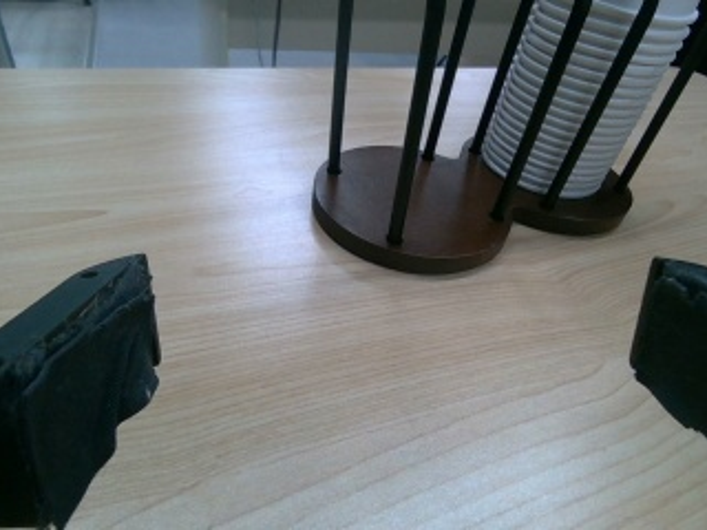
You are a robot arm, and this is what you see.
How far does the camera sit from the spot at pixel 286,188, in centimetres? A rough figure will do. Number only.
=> 27
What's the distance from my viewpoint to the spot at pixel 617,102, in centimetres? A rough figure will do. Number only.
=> 24
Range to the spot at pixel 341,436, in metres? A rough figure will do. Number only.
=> 0.16
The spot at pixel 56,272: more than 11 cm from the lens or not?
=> yes
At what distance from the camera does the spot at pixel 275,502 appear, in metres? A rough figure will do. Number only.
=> 0.14
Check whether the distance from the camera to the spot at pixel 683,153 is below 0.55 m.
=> yes
